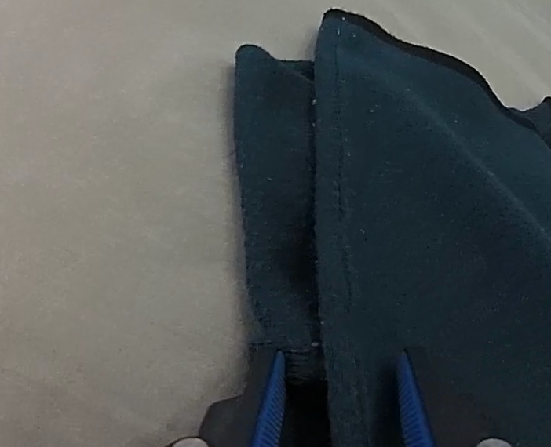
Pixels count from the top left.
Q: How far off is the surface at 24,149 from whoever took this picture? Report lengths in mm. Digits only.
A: 153
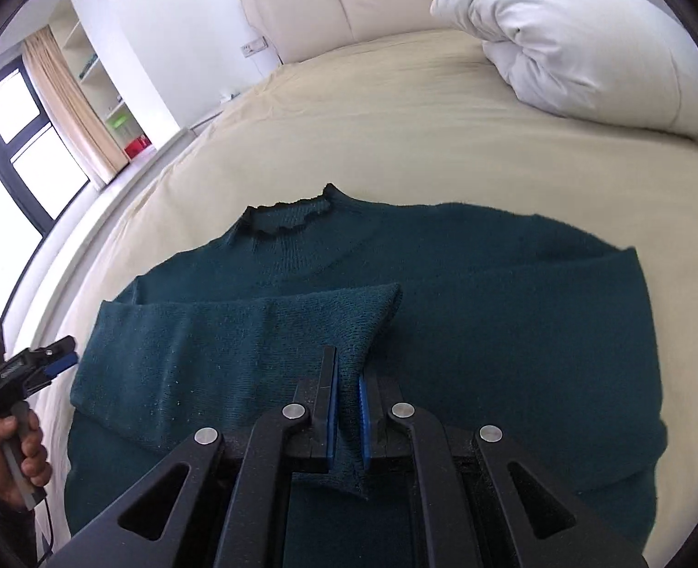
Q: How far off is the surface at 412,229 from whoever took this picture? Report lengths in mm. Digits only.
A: 189
